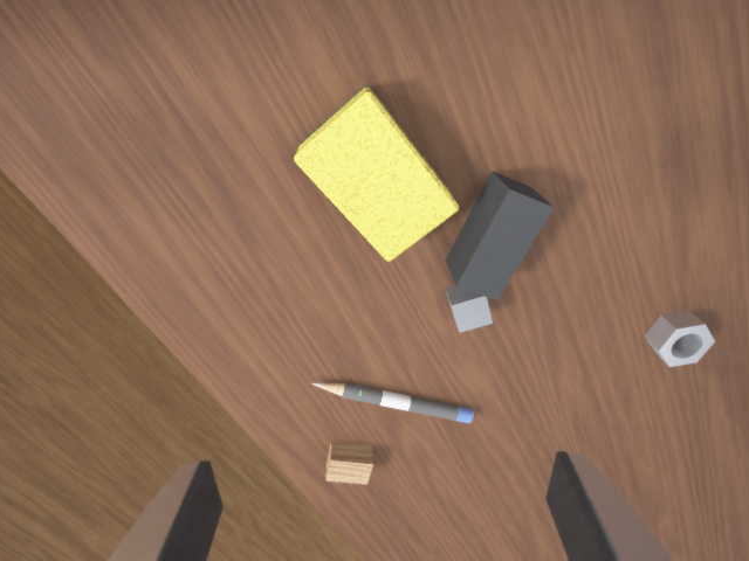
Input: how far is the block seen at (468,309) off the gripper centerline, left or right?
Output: Looks like 6.5 cm right.
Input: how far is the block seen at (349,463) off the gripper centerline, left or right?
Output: Looks like 2.6 cm left.
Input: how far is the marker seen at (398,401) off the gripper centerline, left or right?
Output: Looks like 1.8 cm right.
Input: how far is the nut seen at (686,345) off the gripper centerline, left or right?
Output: Looks like 25.4 cm right.
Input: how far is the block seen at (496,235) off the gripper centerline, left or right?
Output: Looks like 7.4 cm right.
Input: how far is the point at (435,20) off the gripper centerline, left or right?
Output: Looks like 3.4 cm right.
